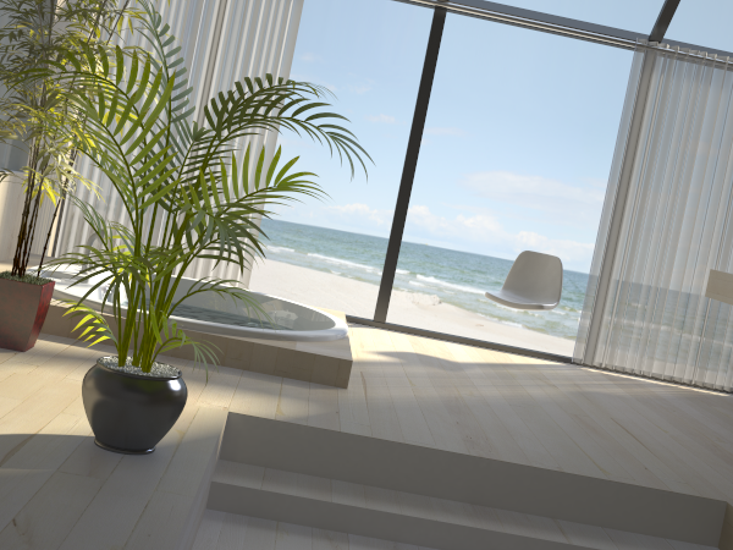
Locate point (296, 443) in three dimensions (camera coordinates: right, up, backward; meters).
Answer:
(-0.25, -0.59, -3.87)

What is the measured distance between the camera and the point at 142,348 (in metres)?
3.16

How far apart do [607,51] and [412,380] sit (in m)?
12.6

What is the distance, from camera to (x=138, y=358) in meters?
3.16

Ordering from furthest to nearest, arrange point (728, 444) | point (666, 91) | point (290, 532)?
point (666, 91) > point (728, 444) > point (290, 532)

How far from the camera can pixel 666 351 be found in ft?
22.4

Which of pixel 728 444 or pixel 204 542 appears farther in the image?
pixel 728 444

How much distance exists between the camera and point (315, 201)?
1699cm

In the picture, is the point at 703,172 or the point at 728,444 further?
the point at 703,172

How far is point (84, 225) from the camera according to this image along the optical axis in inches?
260

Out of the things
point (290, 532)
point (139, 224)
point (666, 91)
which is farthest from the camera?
point (666, 91)

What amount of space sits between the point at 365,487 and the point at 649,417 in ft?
7.07

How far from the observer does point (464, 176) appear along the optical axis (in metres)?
17.0

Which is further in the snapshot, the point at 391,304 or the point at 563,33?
the point at 391,304

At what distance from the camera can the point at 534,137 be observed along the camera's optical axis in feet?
55.4

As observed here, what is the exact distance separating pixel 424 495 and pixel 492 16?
11.9 feet

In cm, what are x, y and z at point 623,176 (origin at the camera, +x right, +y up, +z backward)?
(162, 62, -676)

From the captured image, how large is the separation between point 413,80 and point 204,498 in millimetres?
14103

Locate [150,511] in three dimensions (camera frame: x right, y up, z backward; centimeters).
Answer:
(-52, -57, -267)

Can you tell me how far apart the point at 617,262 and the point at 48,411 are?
429cm

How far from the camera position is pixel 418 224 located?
17102 millimetres

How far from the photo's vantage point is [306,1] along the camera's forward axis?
54.5 ft

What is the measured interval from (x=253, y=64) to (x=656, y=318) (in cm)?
299
